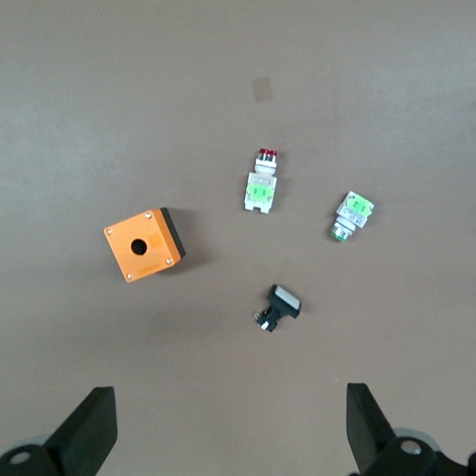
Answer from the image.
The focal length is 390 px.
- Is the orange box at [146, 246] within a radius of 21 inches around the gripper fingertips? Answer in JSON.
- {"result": true}
